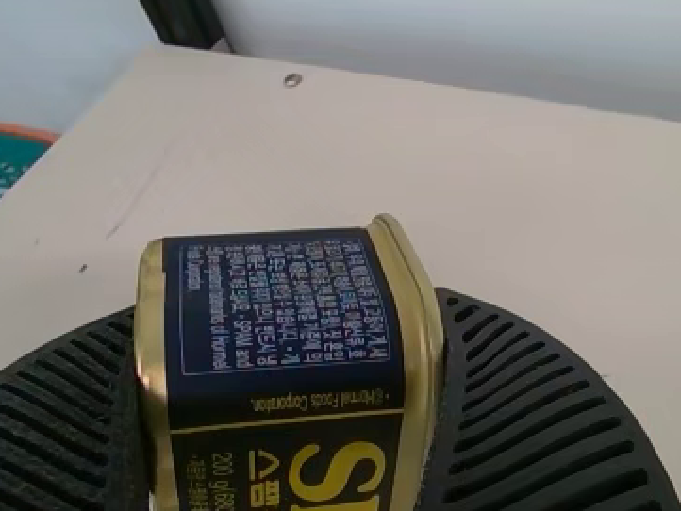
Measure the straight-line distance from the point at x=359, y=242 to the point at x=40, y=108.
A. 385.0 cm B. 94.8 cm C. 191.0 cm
B. 94.8 cm
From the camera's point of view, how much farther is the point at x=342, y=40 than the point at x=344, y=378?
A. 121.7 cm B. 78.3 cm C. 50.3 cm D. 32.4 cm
C. 50.3 cm
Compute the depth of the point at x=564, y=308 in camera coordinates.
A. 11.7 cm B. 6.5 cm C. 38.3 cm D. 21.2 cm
C. 38.3 cm
